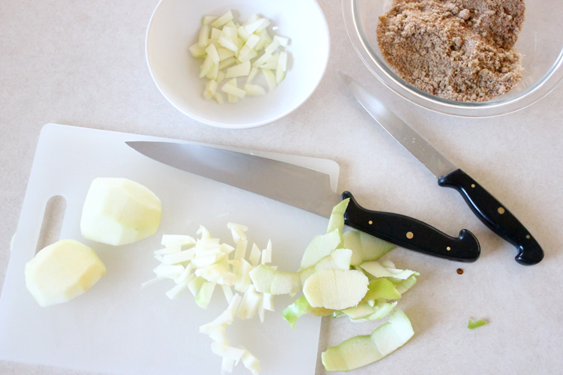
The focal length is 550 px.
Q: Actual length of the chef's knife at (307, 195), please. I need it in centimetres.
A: about 33.5 cm
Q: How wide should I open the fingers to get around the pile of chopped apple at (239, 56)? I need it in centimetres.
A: about 9.0 cm
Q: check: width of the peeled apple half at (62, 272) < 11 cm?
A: yes
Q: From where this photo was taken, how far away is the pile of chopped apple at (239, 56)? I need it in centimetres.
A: about 50.1 cm
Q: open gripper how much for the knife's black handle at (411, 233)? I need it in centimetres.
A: about 2.7 cm
